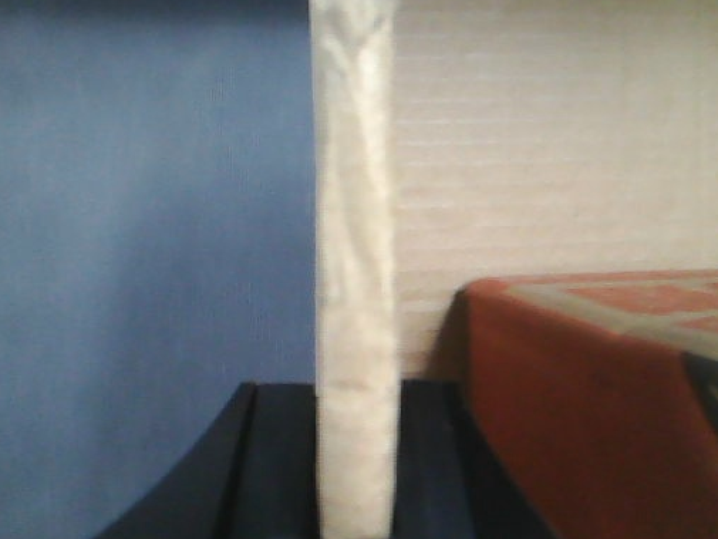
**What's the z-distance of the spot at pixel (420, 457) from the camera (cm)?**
9.0

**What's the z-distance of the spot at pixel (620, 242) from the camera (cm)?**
25.7

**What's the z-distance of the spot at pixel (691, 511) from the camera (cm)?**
11.9

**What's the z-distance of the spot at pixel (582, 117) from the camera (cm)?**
25.3

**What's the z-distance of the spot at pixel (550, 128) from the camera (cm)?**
25.0

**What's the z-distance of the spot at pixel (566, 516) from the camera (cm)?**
15.8

